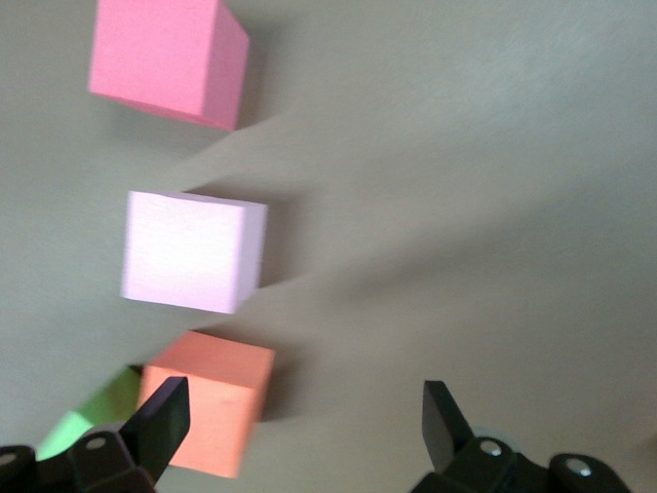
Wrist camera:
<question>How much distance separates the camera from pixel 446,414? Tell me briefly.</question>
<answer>12.4 centimetres from the camera.</answer>
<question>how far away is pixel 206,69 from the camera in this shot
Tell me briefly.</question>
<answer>It's about 20.1 centimetres away.</answer>
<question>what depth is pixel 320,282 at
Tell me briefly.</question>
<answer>27.5 centimetres from the camera.</answer>
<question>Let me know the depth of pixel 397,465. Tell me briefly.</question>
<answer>29.3 centimetres from the camera.</answer>
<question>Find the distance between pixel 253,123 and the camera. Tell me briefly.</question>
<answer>26.1 centimetres, roughly.</answer>
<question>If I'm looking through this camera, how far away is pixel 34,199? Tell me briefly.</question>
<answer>Somewhere near 27.4 centimetres.</answer>
